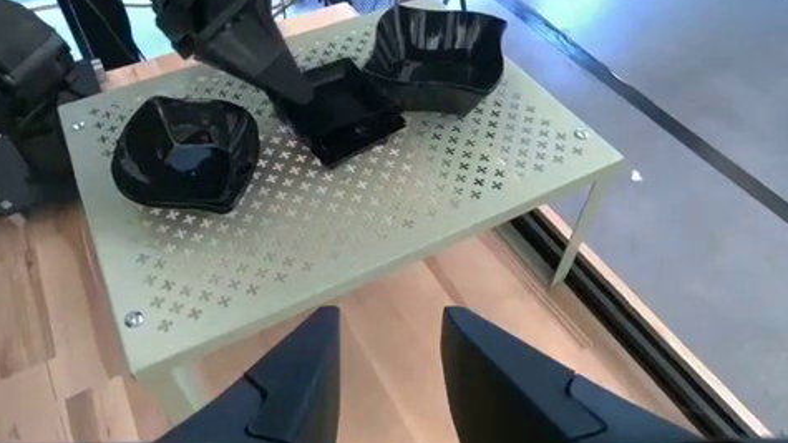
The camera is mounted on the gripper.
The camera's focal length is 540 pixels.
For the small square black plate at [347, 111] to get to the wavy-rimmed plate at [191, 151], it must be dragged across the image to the left.
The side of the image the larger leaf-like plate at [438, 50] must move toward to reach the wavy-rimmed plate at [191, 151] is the left.
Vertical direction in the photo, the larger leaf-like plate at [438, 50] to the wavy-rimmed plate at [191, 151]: down.
